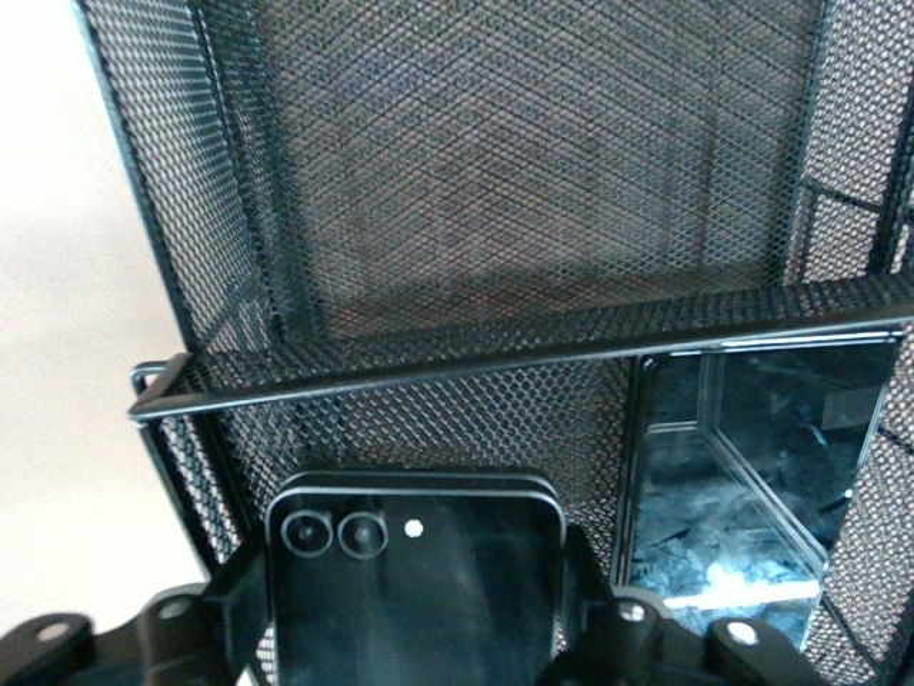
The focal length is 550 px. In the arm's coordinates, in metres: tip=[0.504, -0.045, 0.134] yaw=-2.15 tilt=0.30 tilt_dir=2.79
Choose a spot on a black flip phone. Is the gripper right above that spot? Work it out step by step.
Black flip phone: at (416, 586)
Going straight down, the gripper lands at: (424, 546)
Error right in the image ~ -0.002 m
Error up in the image ~ 0.007 m (as if seen from straight overhead; perspective puts the point's pixel below the landing spot)
Image right, in the arm's axes = (cos(yaw), sin(yaw)) = (cos(-2.15), sin(-2.15)) = (-0.547, -0.837)
Image up, in the arm's axes = (-sin(yaw), cos(yaw)) = (0.837, -0.547)
Move = error right * image right + error up * image up = -0.002 * (-0.547, -0.837) + 0.007 * (0.837, -0.547) = (0.007, -0.002) m
Goal = tip + move = (0.504, -0.045) + (0.007, -0.002) = (0.511, -0.047) m
Distance to move = sqrt(0.007**2 + (-0.002)**2) = 0.007 m
Lined up (within 0.02 m)? 0.007 < 0.02, so yes
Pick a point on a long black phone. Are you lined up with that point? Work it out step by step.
Long black phone: at (741, 486)
Going straight down, the gripper lands at: (424, 546)
Error right in the image ~ 0.094 m
Error up in the image ~ 0.016 m
Image right, in the arm's axes = (cos(yaw), sin(yaw)) = (cos(-2.15), sin(-2.15)) = (-0.547, -0.837)
Image up, in the arm's axes = (-sin(yaw), cos(yaw)) = (0.837, -0.547)
Move = error right * image right + error up * image up = 0.094 * (-0.547, -0.837) + 0.016 * (0.837, -0.547) = (-0.038, -0.087) m
Goal = tip + move = (0.504, -0.045) + (-0.038, -0.087) = (0.466, -0.132) m
Distance to move = sqrt((-0.038)**2 + (-0.087)**2) = 0.095 m
Lined up (within 0.02 m)? 0.095 >= 0.02, so no
